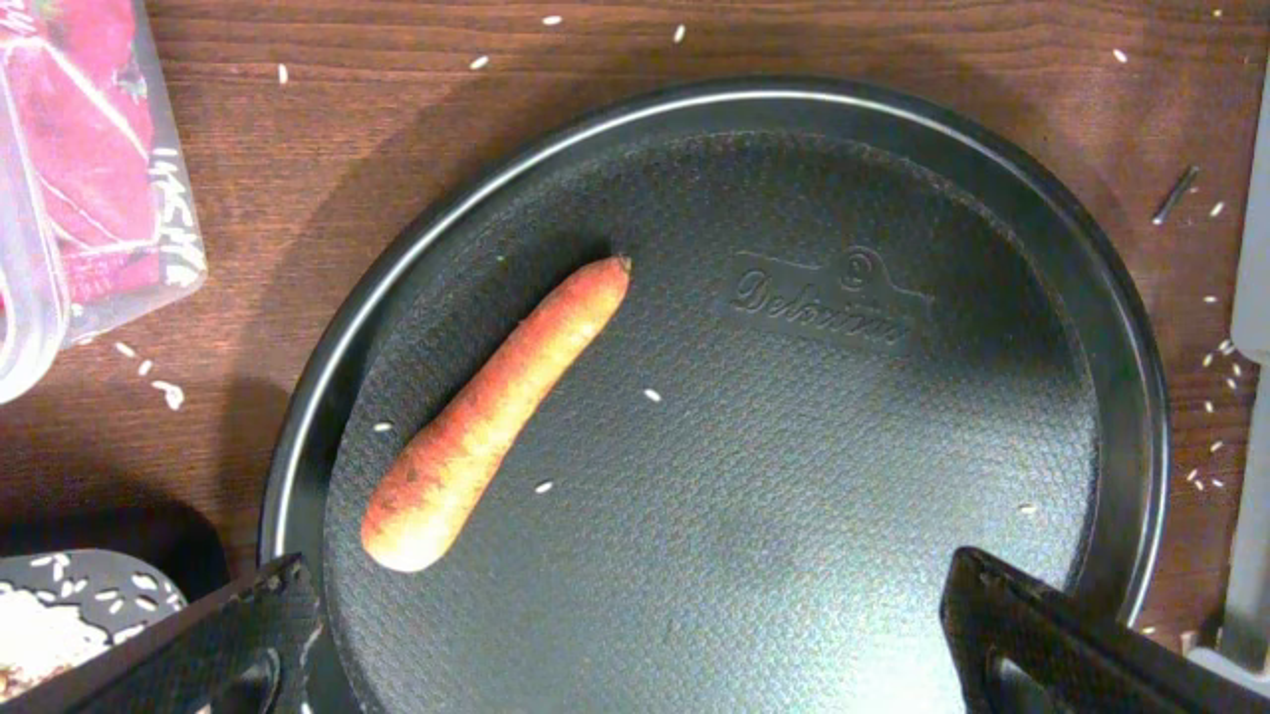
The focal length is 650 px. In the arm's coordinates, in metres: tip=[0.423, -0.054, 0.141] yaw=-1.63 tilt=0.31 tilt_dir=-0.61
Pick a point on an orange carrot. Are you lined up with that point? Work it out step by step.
Orange carrot: pixel (497, 405)
Going straight down, the gripper lands at: (567, 376)
Offset right in the image ≈ -0.025 m
Offset up in the image ≈ -0.006 m
Image right, in the arm's axes = (cos(yaw), sin(yaw)) = (cos(-1.63), sin(-1.63)) = (-0.059, -0.998)
Image up, in the arm's axes = (-sin(yaw), cos(yaw)) = (0.998, -0.059)
Move = offset right × image right + offset up × image up = -0.025 × (-0.059, -0.998) + (-0.006) × (0.998, -0.059) = (-0.005, 0.025) m
Goal = tip + move = (0.423, -0.054) + (-0.005, 0.025) = (0.418, -0.029) m
Distance to move = √((-0.005)² + 0.025²) = 0.025 m
Lined up (within 0.02 m)? 0.025 ≥ 0.02, so no
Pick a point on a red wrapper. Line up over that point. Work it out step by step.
Red wrapper: pixel (82, 161)
Going straight down, the gripper lands at: (567, 376)
Offset right in the image ≈ -0.142 m
Offset up in the image ≈ 0.071 m
Image right, in the arm's axes = (cos(yaw), sin(yaw)) = (cos(-1.63), sin(-1.63)) = (-0.059, -0.998)
Image up, in the arm's axes = (-sin(yaw), cos(yaw)) = (0.998, -0.059)
Move = offset right × image right + offset up × image up = -0.142 × (-0.059, -0.998) + 0.071 × (0.998, -0.059) = (0.079, 0.138) m
Goal = tip + move = (0.423, -0.054) + (0.079, 0.138) = (0.502, 0.084) m
Distance to move = √(0.079² + 0.138²) = 0.159 m
Lined up before moving (within 0.02 m)? 0.159 ≥ 0.02, so no
